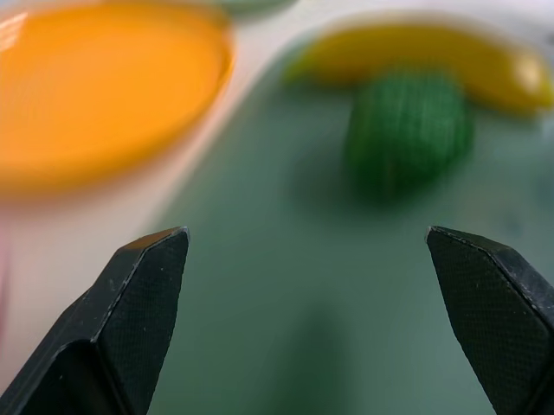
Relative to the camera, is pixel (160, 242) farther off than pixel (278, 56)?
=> No
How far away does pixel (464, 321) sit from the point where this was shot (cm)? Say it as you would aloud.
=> Eight centimetres
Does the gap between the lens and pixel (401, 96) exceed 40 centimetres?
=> No
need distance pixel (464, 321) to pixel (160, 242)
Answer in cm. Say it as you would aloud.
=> Seven centimetres
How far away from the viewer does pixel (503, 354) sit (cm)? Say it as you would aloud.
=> Seven centimetres
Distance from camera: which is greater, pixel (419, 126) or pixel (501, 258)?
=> Pixel (419, 126)
